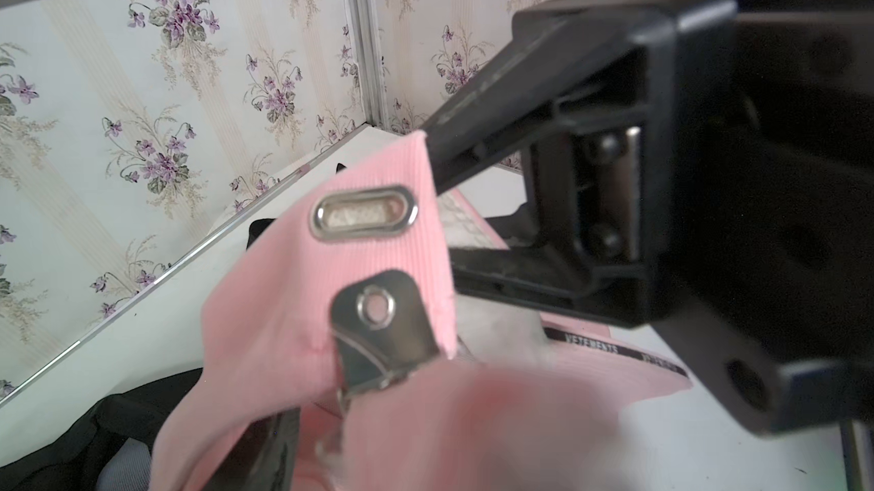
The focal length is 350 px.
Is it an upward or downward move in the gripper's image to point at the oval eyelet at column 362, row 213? In the picture, up.
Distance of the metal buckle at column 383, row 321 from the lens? That's 6.0 cm.
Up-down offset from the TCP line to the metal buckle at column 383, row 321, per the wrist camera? Looks like 4.3 cm up.
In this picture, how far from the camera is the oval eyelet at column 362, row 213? Its depth is about 7.1 cm.
